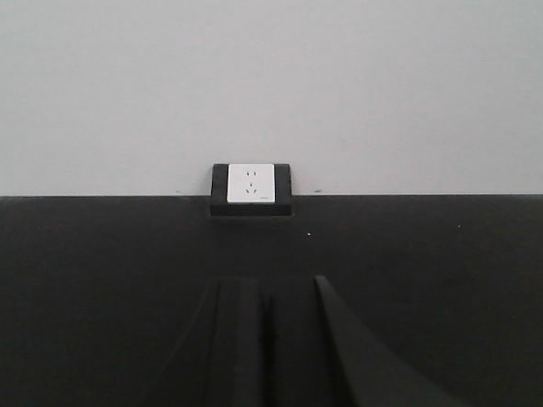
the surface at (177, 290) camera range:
62.2 cm.
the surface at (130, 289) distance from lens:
62.5 cm.
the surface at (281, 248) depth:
72.1 cm.
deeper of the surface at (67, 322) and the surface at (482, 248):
The surface at (482, 248).
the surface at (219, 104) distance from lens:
81.2 cm.
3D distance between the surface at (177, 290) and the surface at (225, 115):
34.6 cm.
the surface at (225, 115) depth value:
82.2 cm.
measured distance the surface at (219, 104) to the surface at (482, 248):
49.6 cm.
